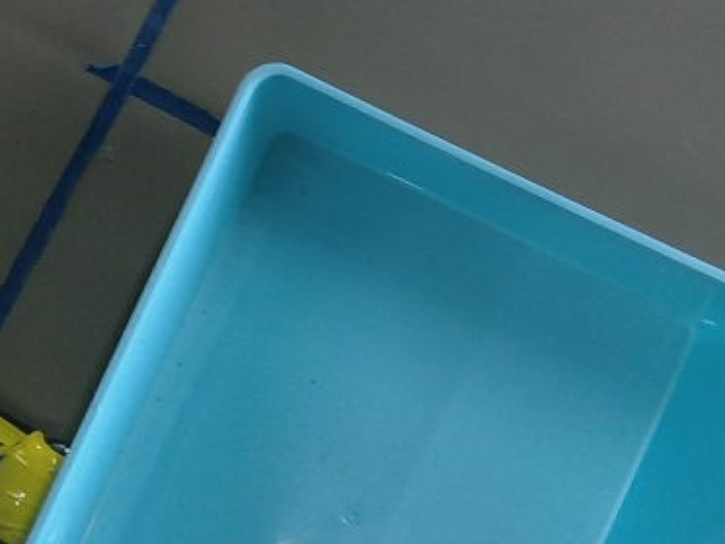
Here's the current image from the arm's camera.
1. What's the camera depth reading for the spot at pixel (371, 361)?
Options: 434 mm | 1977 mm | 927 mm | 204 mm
434 mm
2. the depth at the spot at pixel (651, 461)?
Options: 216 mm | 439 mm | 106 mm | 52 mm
439 mm
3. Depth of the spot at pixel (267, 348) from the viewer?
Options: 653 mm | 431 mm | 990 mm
431 mm
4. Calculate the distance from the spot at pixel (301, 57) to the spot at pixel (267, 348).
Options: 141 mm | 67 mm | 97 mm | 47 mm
141 mm
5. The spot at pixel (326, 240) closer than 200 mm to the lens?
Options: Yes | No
No
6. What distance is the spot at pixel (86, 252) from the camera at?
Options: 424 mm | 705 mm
424 mm
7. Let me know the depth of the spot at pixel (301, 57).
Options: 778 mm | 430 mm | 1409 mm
430 mm
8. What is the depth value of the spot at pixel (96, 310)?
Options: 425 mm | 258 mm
425 mm
